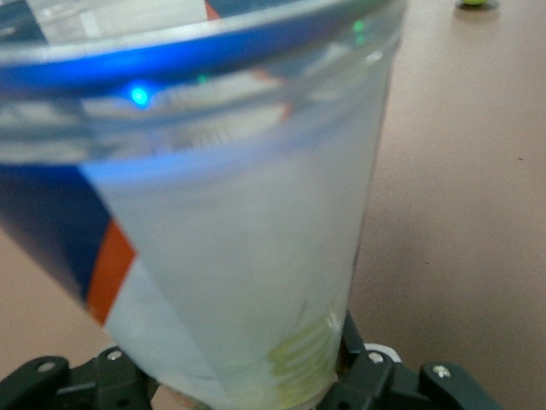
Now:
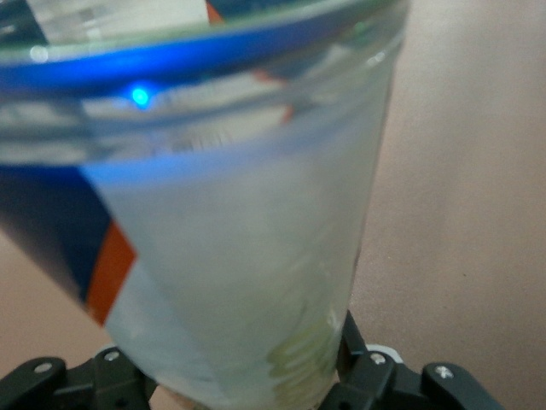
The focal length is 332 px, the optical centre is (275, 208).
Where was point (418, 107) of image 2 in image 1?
[392, 95]
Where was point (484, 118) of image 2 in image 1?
[456, 107]
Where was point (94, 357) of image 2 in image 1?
on the gripper
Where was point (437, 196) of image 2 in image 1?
[405, 184]
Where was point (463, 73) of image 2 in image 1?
[438, 62]
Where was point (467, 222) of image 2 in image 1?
[434, 211]
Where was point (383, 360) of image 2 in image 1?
on the gripper
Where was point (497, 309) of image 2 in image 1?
[458, 297]
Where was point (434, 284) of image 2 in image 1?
[398, 272]
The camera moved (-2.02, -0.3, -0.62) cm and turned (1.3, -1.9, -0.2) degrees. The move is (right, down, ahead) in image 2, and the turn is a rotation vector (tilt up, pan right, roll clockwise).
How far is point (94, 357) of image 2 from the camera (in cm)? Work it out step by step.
Same point in image 1: it moves with the camera, so can't triangulate
Estimated depth ≈ 10.9 cm
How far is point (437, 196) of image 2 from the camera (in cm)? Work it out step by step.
Same point in image 1: (405, 184)
Lens distortion: small
Corrected for the turn = (405, 184) rotated by (-1.3, 1.9, 0.2) degrees = (418, 192)
Disparity in x = 418 - 437 = -19 px
Pixels from centre = 418 - 275 = 143 px
Depth = (focal length × move right - pixels from centre × move ahead) / disparity = (332 × (-2.02) - 143 × (-0.62)) / (-19) = (-670.64 - (-88.66)) / (-19) = -581.98 / (-19) = 30.6 cm
